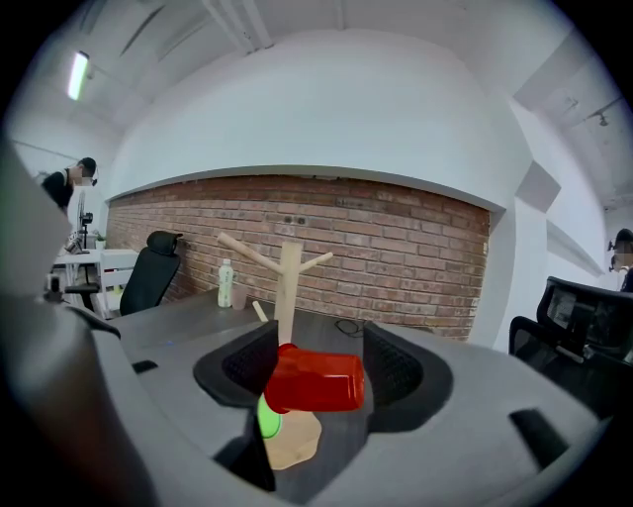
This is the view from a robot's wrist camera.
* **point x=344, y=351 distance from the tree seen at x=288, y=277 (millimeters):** 450
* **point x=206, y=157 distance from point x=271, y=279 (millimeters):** 828
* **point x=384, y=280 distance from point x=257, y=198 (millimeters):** 790
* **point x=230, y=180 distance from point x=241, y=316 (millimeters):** 785
